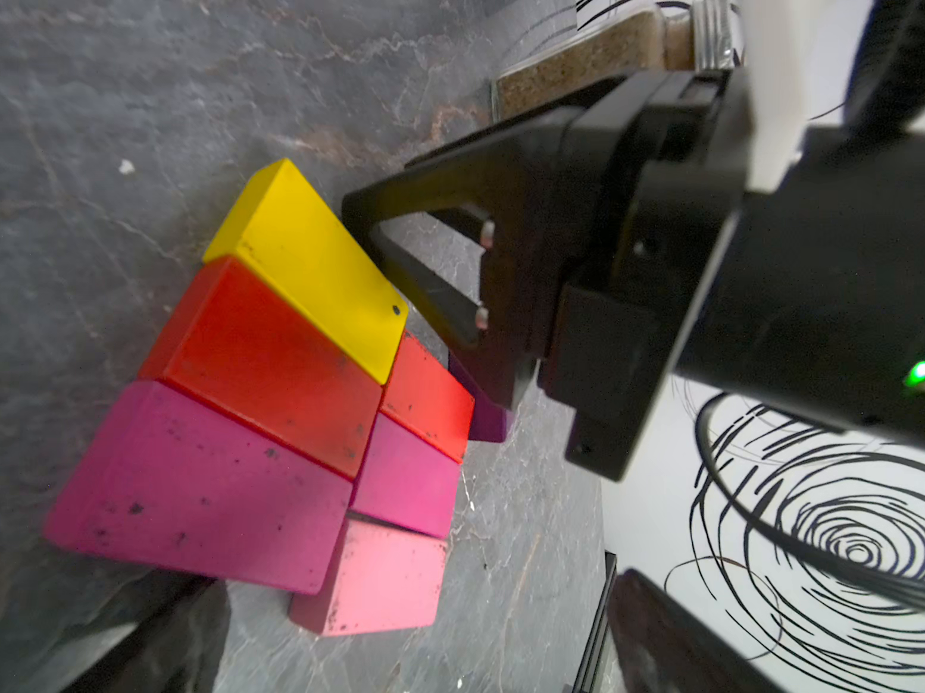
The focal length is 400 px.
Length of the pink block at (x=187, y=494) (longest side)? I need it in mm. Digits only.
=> 59
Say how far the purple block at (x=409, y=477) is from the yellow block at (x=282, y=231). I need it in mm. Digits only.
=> 85
